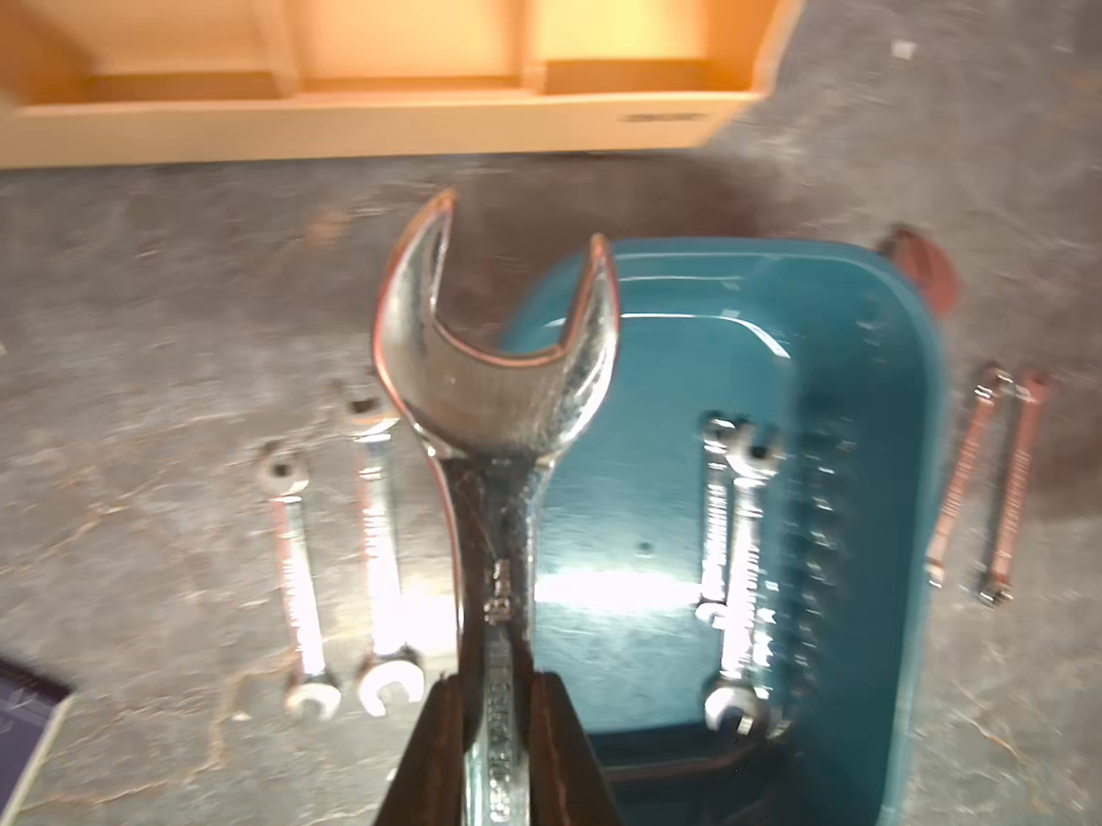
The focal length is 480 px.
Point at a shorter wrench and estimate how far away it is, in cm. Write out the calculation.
Location: (394, 663)
Edges: (376, 397), (391, 684)
Size in the image = sqrt((391 - 376)**2 + (684 - 397)**2) = 287 px
Real size ~ 12.7 cm
Depth = focal length * real size / size in the image = 480 * 12.7 / 287 = 21.2 cm
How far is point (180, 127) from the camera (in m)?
0.164
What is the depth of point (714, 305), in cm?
22.0
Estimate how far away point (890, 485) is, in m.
0.189
